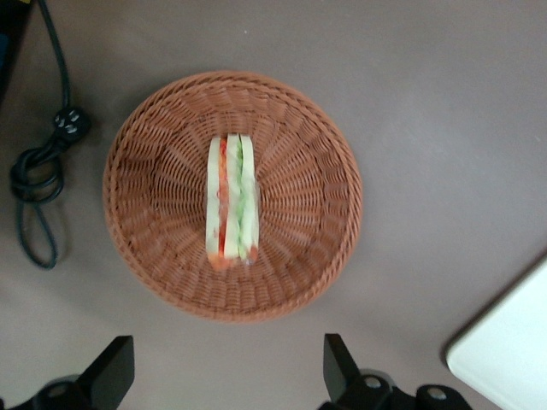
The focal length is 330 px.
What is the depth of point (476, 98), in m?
0.383
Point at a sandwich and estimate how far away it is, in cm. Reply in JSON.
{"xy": [232, 201], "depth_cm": 33.2}
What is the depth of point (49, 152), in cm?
39.6
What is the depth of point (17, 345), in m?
0.499
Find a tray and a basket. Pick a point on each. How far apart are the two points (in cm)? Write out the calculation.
Tray: pixel (504, 354), depth ≈ 47.4 cm
Basket: pixel (308, 257), depth ≈ 42.0 cm
Offset across the image ≈ 32.3 cm
Depth offset = 47.4 − 42.0 = 5.4 cm
Total distance = √(offset across the image² + depth offset²) = √(32.3² + 5.4²) = 32.7 cm
